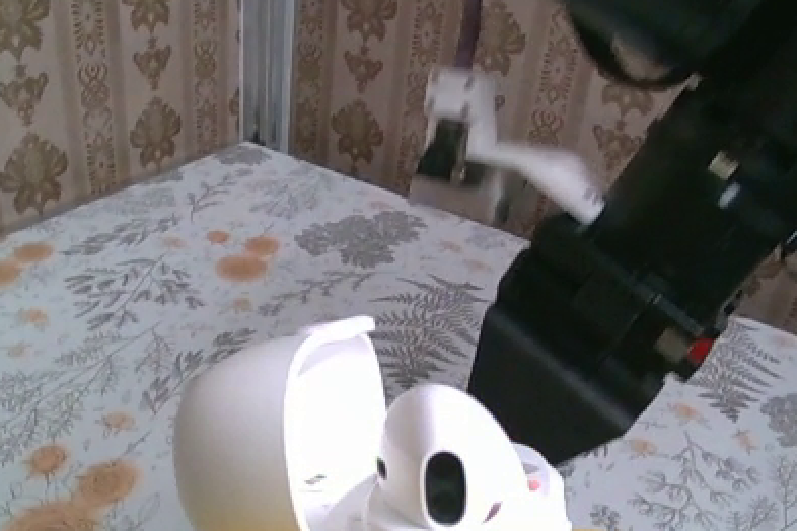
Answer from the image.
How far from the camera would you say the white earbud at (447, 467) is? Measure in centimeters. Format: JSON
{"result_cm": 7}
